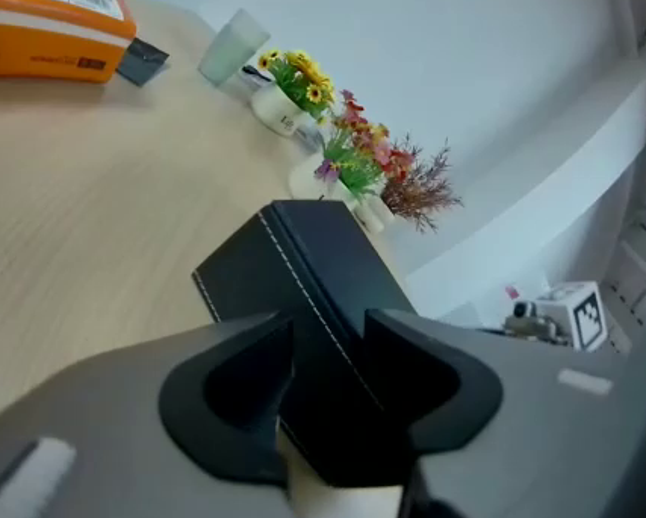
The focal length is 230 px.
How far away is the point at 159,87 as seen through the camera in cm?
20.1

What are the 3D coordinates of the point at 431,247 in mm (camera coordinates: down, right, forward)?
(-38, 496, 987)

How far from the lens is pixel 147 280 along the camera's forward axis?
0.437 ft

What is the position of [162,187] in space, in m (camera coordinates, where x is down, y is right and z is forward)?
(-0.056, -0.141, 0.169)

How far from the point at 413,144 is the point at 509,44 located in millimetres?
591

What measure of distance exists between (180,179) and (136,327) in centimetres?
13.9

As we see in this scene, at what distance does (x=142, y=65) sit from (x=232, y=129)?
159mm

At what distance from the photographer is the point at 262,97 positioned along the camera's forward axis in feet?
1.26

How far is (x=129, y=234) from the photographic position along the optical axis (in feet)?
0.43

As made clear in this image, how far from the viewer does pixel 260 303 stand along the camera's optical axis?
5.23 inches

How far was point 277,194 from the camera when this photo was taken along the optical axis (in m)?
0.32

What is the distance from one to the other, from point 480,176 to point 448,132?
32.2cm

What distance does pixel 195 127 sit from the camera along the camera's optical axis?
0.769 ft

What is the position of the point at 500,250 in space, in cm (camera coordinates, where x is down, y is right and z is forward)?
(-0.3, 84.9, 94.2)

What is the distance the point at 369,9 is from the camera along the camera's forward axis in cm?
44.5

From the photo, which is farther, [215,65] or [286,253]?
[215,65]

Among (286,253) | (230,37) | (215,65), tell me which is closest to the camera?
(286,253)

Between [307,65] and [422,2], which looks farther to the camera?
[422,2]

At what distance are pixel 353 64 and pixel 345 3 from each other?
0.21 meters

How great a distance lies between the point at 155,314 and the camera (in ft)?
0.42

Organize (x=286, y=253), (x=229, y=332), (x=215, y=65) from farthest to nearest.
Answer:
(x=215, y=65) > (x=286, y=253) > (x=229, y=332)

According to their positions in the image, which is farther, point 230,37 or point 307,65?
point 307,65

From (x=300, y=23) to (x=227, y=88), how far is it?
1.436ft
